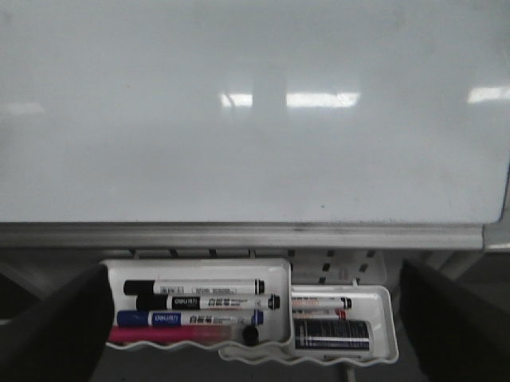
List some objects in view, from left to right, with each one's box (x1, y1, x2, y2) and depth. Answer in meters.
white plastic tray: [104, 259, 293, 349], 0.384 m
red marker: [108, 325, 232, 345], 0.379 m
black whiteboard marker: [124, 279, 265, 295], 0.405 m
black whiteboard marker: [136, 294, 280, 310], 0.396 m
white plastic tray: [218, 283, 398, 367], 0.469 m
red marker: [292, 309, 347, 320], 0.463 m

